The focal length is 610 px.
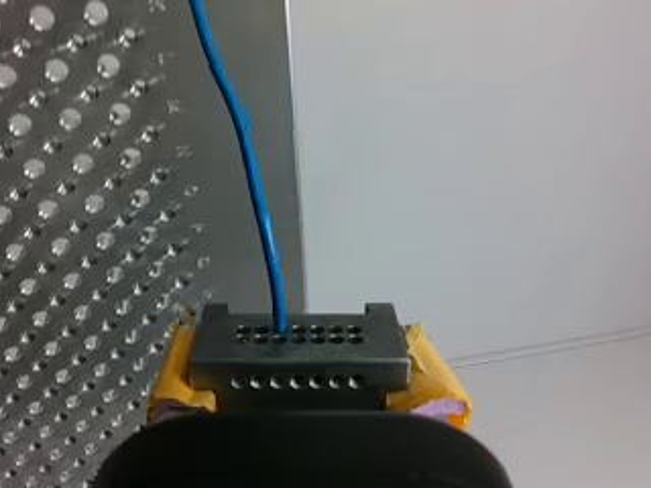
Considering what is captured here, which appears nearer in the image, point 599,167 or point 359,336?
point 359,336

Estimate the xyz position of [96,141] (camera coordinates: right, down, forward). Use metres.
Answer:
(-0.096, -0.043, 0.254)

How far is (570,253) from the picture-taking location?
4.139 ft

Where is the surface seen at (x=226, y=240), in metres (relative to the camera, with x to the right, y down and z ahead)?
(-0.048, -0.001, 0.293)

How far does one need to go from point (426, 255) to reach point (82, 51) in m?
1.005

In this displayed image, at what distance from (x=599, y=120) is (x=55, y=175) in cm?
106.0

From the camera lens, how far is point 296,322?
0.124 m

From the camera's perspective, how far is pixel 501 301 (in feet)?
4.246

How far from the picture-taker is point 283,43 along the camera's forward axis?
0.250m

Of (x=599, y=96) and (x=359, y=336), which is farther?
(x=599, y=96)

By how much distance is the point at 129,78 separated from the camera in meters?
0.243

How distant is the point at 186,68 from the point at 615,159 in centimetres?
109.4

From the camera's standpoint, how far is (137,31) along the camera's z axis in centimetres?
23.5

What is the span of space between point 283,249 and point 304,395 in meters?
0.192

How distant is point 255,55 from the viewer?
250 mm

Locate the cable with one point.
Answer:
[255, 194]

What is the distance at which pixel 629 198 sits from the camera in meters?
1.221

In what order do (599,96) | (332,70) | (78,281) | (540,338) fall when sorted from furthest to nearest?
1. (540,338)
2. (599,96)
3. (332,70)
4. (78,281)
